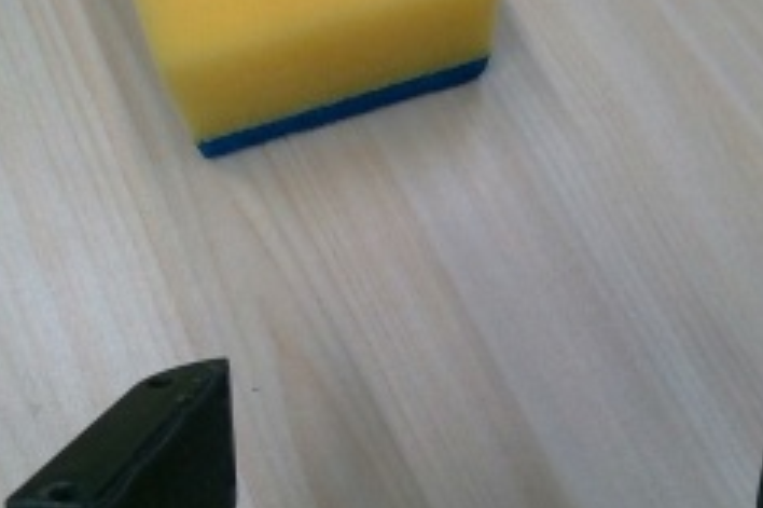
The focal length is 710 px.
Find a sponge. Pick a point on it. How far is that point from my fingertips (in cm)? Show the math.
Where the fingertips would meet: pixel (484, 386), depth ≈ 11.2 cm
Sponge: pixel (295, 40), depth ≈ 13.0 cm
Ahead = object depth - fingertip depth = 13.0 - 11.2 = 1.8 cm
Right of the fingertips ≈ -3.4 cm
Down from the fingertips ≈ -6.3 cm
Distance = √(ahead² + right² + down²) = √(1.8² + (-3.4)² + (-6.3)²) = 7.4 cm
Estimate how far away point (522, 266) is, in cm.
15.6
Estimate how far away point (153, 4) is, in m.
0.129
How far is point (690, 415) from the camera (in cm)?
15.1
